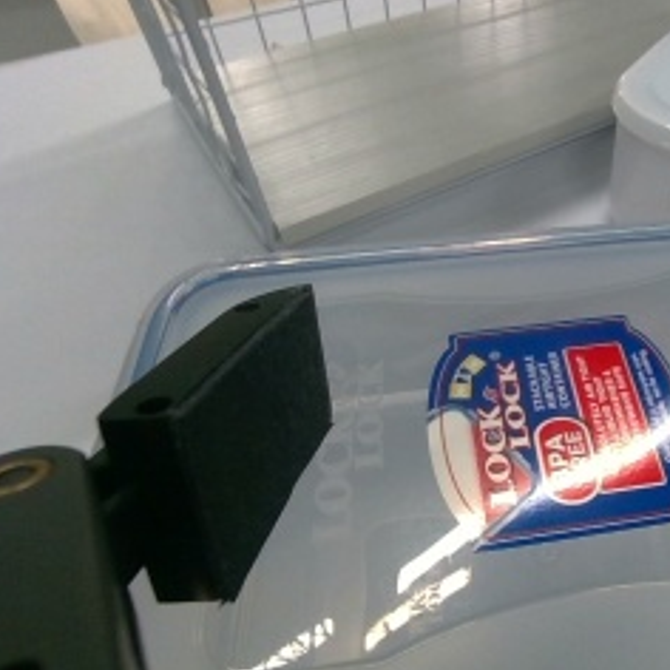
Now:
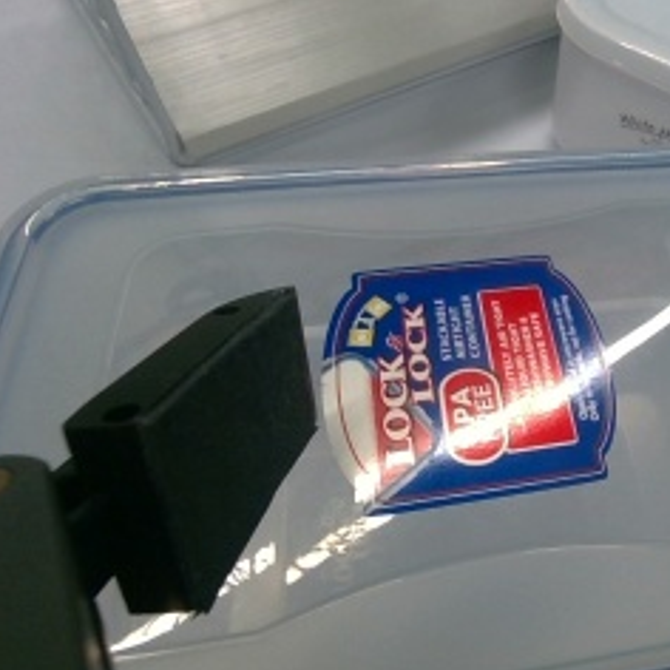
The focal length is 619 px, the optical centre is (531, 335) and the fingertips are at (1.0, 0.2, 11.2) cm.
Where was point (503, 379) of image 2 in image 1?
[593, 426]
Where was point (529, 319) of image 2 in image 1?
[612, 372]
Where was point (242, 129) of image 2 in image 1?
[330, 218]
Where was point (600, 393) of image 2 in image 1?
out of view
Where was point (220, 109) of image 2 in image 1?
[310, 202]
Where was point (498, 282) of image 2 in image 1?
[581, 340]
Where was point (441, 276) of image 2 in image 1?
[529, 335]
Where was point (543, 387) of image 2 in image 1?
[630, 433]
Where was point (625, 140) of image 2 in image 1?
out of view
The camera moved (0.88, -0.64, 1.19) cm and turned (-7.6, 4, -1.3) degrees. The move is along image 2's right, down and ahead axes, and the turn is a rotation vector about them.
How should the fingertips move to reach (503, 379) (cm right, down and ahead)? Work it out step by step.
In image 1: (593, 426)
Lens distortion: small
Without the rotation = (593, 426) rotated by (7.6, -4, 1.3) degrees = (548, 344)
Shift in x = 548 − 503 = 45 px
Pixels from centre = 548 − 531 = 17 px
Depth = (focal length × move right − pixels from centre × move ahead) / shift = (619 × 0.88 − 17 × 1.19) / 45 = (544.72 − 20.23) / 45 = 524.49 / 45 = 11.7 cm
Right of the camera = (x − centre x) × depth / focal length = (503 − 531) × 11.7 / 619 = -0.5 cm
Down from the camera = (y − centre y) × depth / focal length = (379 − 335) × 11.7 / 619 = 0.8 cm
Offset = (right, down, depth) − fingertips = (-0.5, 0.8, 11.7) − (1.0, 0.2, 11.2) = (-1.5, 0.6, 0.5) cm
Between the fingers? yes
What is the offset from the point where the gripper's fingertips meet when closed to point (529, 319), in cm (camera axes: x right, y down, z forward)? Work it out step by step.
In image 1: (612, 372)
Lens distortion: small
Without the rotation = (612, 372) rotated by (7.6, -4, 1.3) degrees = (568, 291)
Shift in x = 568 − 529 = 39 px
Pixels from centre = 568 − 531 = 37 px
Depth = (focal length × move right − pixels from centre × move ahead) / shift = (619 × 0.88 − 37 × 1.19) / 39 = (544.72 − 44.03) / 39 = 500.69 / 39 = 12.8 cm
Right of the camera = (x − centre x) × depth / focal length = (529 − 531) × 12.8 / 619 = 0.0 cm
Down from the camera = (y − centre y) × depth / focal length = (319 − 335) × 12.8 / 619 = -0.3 cm
Offset = (right, down, depth) − fingertips = (0.0, -0.3, 12.8) − (1.0, 0.2, 11.2) = (-1.0, -0.5, 1.6) cm
Between the fingers? no
